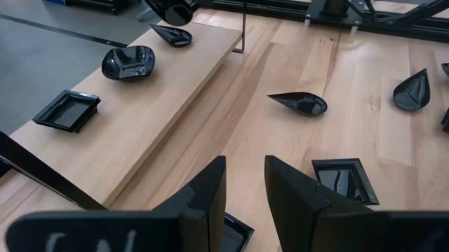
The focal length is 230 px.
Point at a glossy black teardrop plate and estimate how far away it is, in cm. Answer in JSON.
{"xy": [412, 91], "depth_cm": 37.0}
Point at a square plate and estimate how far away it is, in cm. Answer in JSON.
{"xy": [66, 114], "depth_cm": 31.4}
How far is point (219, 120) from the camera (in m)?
0.370
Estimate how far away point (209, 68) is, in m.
0.387
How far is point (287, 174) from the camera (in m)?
0.082
